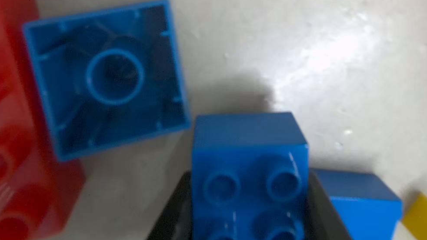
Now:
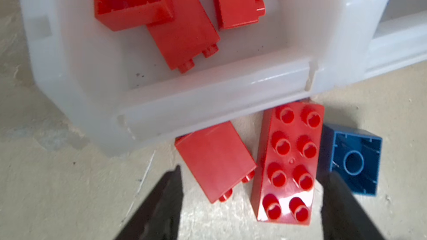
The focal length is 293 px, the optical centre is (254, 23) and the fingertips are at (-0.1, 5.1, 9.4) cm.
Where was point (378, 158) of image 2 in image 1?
[174, 49]
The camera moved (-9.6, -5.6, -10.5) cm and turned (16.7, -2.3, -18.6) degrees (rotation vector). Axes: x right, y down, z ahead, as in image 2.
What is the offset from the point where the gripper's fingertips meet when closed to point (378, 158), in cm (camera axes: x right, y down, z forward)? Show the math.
Match in image 1: (174, 49)
Lens distortion: small
With the camera's turn undone = (174, 49) rotated by (-16.7, 2.3, 18.6) degrees = (164, 110)
Parallax in x = 164 - 378 = -214 px
Pixels from centre = 164 - 254 = -90 px
Depth = (focal length * move right - pixels from centre * move ahead) / parallax = (293 * (-9.6) - (-90) * (-10.5)) / (-214) = (-2812.8 - 945) / (-214) = -3757.8 / (-214) = 17.6 cm
Right of the camera ~ 7.5 cm
Down from the camera ~ 7.6 cm
Offset = (right, down, depth) - fingertips = (7.5, 7.6, 17.6) - (-0.1, 5.1, 9.4) = (7.6, 2.5, 8.2) cm
Is that point where the fingertips would close? no
